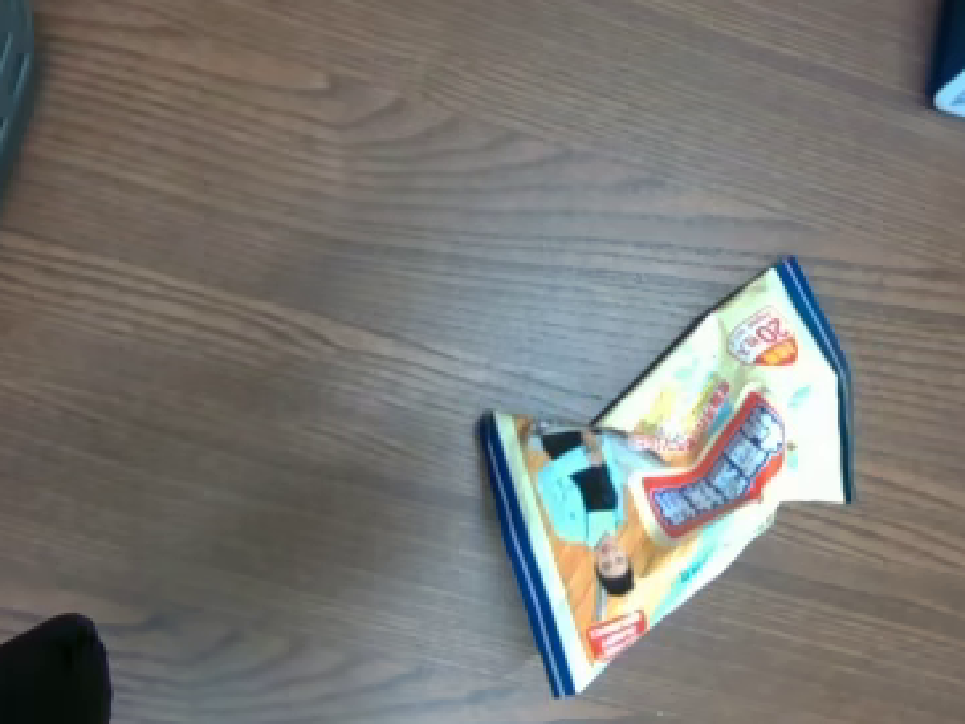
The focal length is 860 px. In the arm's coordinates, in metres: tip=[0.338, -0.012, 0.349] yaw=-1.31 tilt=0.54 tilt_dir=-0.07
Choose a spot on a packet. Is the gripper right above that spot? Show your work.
Packet: at (640, 494)
Where the gripper would land: (409, 462)
Offset right in the image ~ 0.109 m
Offset up in the image ~ -0.013 m
Image right, in the arm's axes = (cos(yaw), sin(yaw)) = (cos(-1.31), sin(-1.31)) = (0.258, -0.966)
Image up, in the arm's axes = (-sin(yaw), cos(yaw)) = (0.966, 0.258)
Move = offset right * image right + offset up * image up = 0.109 * (0.258, -0.966) + (-0.013) * (0.966, 0.258) = (0.016, -0.109) m
Target = tip + move = (0.338, -0.012) + (0.016, -0.109) = (0.354, -0.121) m
Distance to move = sqrt(0.016**2 + (-0.109)**2) = 0.110 m
Lined up (within 0.02 m)? 0.110 >= 0.02, so no
